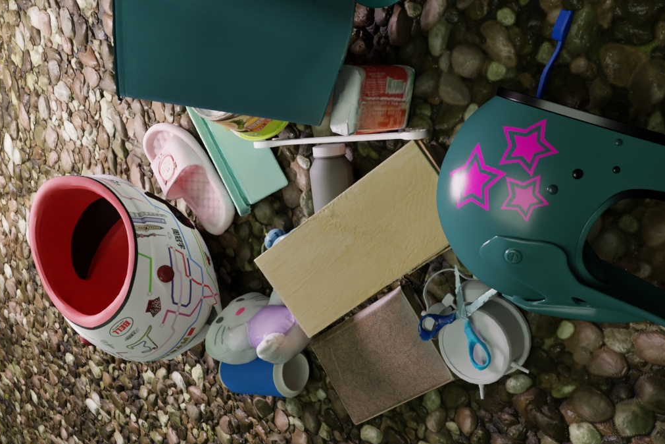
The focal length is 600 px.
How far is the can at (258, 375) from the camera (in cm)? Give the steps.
Opposite edges: (221, 380), (309, 370)
True size: about 14.6 cm
Size in the image = sqrt((309 - 221)^2 + (380 - 370)^2) = 89 px
Depth = focal length * true size / size in the image = 600 * 14.6 / 89 = 98.4 cm
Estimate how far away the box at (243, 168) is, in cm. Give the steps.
Opposite edges: (188, 107), (244, 215)
True size: about 18.6 cm
Size in the image = sqrt((244 - 188)^2 + (215 - 107)^2) = 122 px
Depth = focal length * true size / size in the image = 600 * 18.6 / 122 = 91.5 cm
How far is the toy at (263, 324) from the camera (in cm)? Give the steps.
Opposite edges: (205, 339), (310, 339)
True size: about 15.9 cm
Size in the image = 310 - 205 = 105 px
Depth = focal length * true size / size in the image = 600 * 15.9 / 105 = 90.9 cm
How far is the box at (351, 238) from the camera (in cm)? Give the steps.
Opposite edges: (268, 282), (442, 153)
True size: about 26.4 cm
Size in the image = sqrt((442 - 268)^2 + (282 - 153)^2) = 217 px
Depth = focal length * true size / size in the image = 600 * 26.4 / 217 = 73.0 cm
